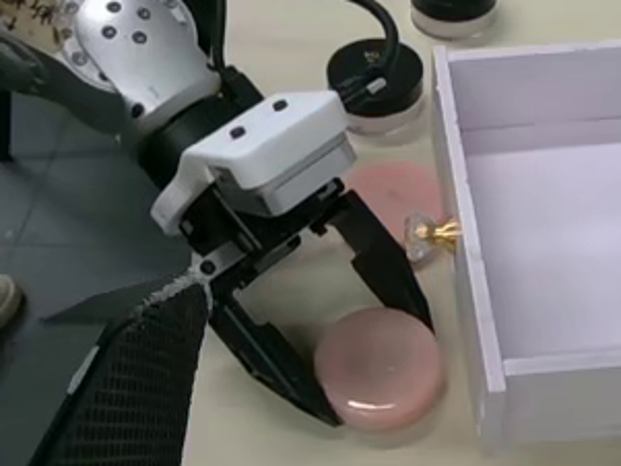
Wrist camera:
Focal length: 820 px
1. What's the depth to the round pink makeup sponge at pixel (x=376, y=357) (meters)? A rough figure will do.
0.34
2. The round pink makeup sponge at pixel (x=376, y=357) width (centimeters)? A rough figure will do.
5
